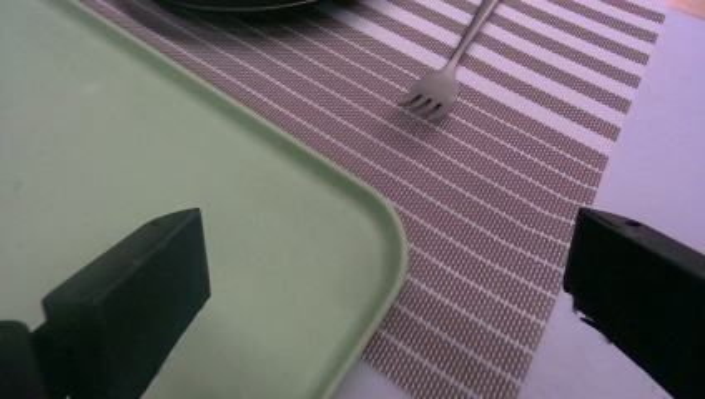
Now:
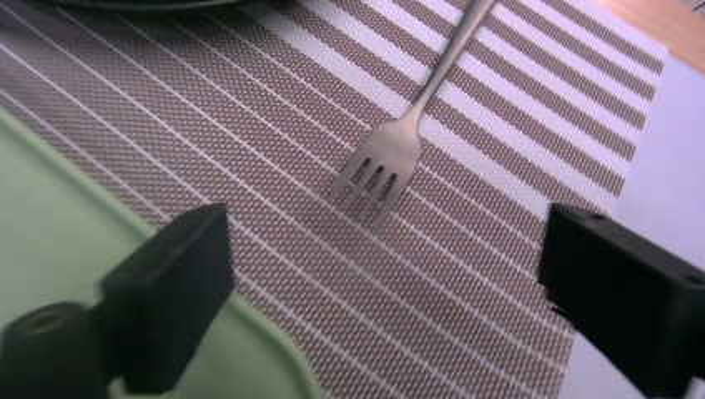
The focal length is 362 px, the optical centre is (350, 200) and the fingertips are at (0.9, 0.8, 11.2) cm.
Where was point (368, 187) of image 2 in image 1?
[420, 113]
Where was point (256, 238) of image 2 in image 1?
[340, 144]
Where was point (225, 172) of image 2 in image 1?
[316, 106]
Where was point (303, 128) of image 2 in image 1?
[371, 80]
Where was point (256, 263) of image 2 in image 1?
[342, 158]
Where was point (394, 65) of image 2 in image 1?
[434, 36]
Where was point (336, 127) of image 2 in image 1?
[395, 78]
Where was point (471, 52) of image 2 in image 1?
[493, 22]
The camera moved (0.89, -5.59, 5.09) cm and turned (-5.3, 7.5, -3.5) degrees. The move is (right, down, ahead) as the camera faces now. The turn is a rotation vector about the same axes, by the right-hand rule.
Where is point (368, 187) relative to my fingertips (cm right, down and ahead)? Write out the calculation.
Match in image 1: (420, 113)
Lens distortion: small
Corrected for the turn = (420, 113) rotated by (5.3, -7.5, 3.5) degrees = (379, 82)
Disparity in y = 82 - 187 = -105 px
Pixels from centre = 82 - 200 = -118 px
Depth = (focal length * move down - pixels from centre * move ahead) / disparity = (362 * (-5.59) - (-118) * 5.09) / (-105) = (-2023.58 - (-600.62)) / (-105) = -1422.96 / (-105) = 13.6 cm
Right of the camera = (x - centre x) * depth / focal length = (368 - 350) * 13.6 / 362 = 0.7 cm
Down from the camera = (y - centre y) * depth / focal length = (187 - 200) * 13.6 / 362 = -0.5 cm
Offset = (right, down, depth) - fingertips = (0.7, -0.5, 13.6) - (0.9, 0.8, 11.2) = (-0.2, -1.3, 2.4) cm
Between the fingers? no
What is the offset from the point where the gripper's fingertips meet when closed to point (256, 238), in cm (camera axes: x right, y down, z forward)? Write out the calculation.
Match in image 1: (340, 144)
Lens distortion: small
Corrected for the turn = (340, 144) rotated by (5.3, -7.5, 3.5) degrees = (296, 106)
Disparity in y = 106 - 238 = -132 px
Pixels from centre = 106 - 200 = -94 px
Depth = (focal length * move down - pixels from centre * move ahead) / disparity = (362 * (-5.59) - (-94) * 5.09) / (-132) = (-2023.58 - (-478.46)) / (-132) = -1545.12 / (-132) = 11.7 cm
Right of the camera = (x - centre x) * depth / focal length = (256 - 350) * 11.7 / 362 = -3.0 cm
Down from the camera = (y - centre y) * depth / focal length = (238 - 200) * 11.7 / 362 = 1.2 cm
Offset = (right, down, depth) - fingertips = (-3.0, 1.2, 11.7) - (0.9, 0.8, 11.2) = (-3.9, 0.4, 0.5) cm
Between the fingers? maybe
